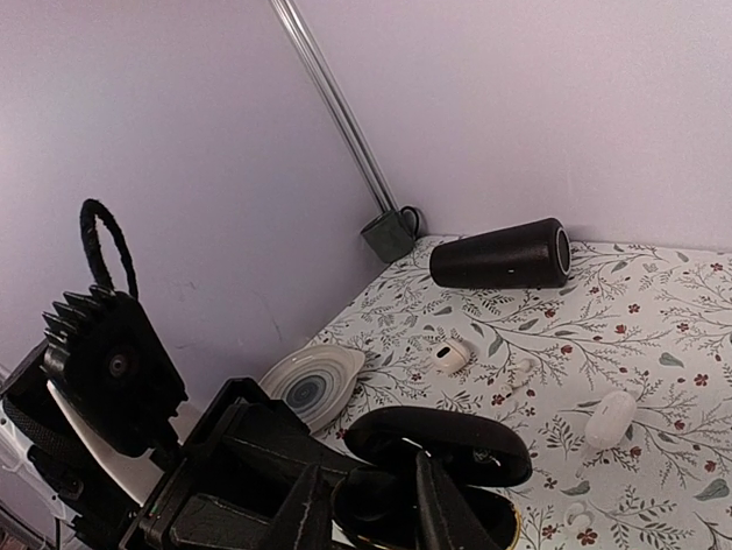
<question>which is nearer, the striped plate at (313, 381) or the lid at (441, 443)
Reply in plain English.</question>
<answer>It looks like the lid is nearer.</answer>
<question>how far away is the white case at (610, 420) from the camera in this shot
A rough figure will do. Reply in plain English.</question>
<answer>About 31 centimeters from the camera.</answer>
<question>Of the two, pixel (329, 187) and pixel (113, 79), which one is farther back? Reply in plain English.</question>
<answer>That would be pixel (329, 187).</answer>
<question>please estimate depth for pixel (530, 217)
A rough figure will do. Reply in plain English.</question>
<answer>Around 64 centimeters.</answer>
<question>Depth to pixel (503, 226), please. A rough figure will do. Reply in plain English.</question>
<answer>Approximately 70 centimeters.</answer>
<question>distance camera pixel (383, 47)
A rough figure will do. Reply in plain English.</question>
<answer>I'd say 62 centimeters.</answer>
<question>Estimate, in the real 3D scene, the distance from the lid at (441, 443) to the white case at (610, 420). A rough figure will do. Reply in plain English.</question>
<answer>My estimate is 31 centimeters.</answer>
